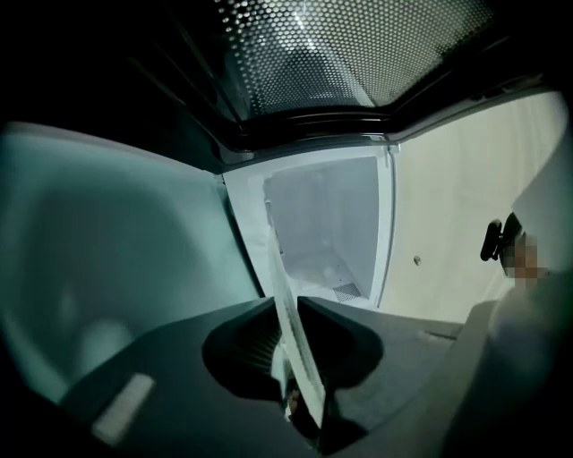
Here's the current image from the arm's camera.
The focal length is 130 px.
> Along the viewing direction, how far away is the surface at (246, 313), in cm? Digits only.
7.0
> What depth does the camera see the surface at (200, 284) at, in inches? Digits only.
4.2
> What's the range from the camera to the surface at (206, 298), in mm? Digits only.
111
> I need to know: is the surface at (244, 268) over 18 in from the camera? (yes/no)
no
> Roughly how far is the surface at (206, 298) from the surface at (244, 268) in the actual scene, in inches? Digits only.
3.8
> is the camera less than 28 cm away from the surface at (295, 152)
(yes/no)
yes
